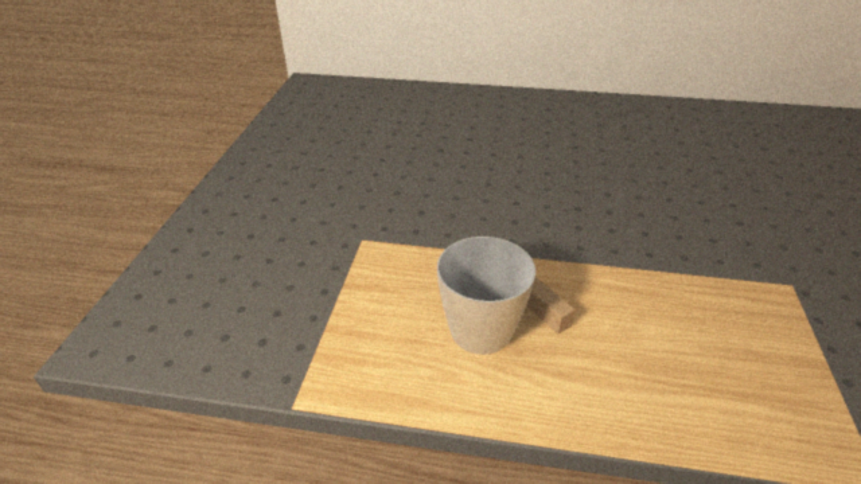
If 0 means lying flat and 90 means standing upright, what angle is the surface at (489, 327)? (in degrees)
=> 81
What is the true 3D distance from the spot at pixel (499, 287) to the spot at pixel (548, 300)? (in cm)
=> 5
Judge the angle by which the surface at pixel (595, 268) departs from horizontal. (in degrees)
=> 2
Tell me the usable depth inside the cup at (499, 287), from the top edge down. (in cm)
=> 9
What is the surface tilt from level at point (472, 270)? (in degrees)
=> 81
